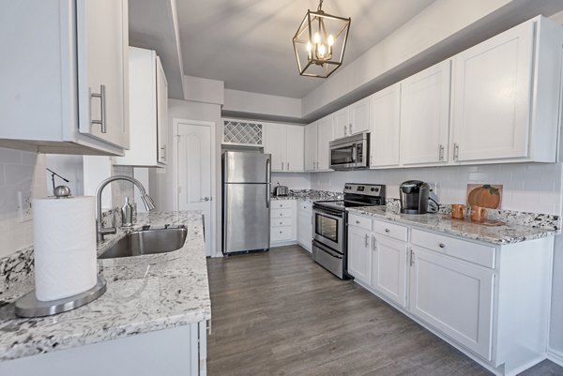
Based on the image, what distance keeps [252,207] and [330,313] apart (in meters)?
2.12

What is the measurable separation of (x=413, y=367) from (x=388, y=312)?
2.13 feet

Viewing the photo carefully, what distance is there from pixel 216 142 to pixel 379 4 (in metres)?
2.70

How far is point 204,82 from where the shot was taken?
369 cm

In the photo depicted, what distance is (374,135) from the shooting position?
2.92 m

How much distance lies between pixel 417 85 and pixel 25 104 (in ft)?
8.94

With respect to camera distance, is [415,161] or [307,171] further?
[307,171]

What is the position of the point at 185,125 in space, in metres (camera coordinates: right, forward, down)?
(-1.45, 3.68, -0.95)

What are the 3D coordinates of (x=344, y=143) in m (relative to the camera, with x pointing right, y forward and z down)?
(0.88, 3.41, -0.61)

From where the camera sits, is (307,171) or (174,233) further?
(307,171)

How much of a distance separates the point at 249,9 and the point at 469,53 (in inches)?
73.2

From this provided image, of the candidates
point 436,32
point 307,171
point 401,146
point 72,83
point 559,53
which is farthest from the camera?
point 307,171

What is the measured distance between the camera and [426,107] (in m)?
2.27

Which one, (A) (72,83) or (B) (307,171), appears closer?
(A) (72,83)

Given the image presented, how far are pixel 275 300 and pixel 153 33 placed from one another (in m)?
2.64

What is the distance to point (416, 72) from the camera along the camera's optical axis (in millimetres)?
2629

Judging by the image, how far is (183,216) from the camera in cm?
235

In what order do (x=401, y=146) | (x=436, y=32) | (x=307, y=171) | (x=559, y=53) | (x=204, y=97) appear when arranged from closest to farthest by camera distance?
1. (x=559, y=53)
2. (x=436, y=32)
3. (x=401, y=146)
4. (x=204, y=97)
5. (x=307, y=171)

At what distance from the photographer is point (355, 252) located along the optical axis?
2789 millimetres

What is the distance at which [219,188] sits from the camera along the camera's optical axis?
3.90 meters

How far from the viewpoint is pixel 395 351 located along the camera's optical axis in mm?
1787

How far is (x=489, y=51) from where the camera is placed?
1776mm

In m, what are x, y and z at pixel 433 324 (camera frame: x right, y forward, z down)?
(1.18, 1.89, 1.06)
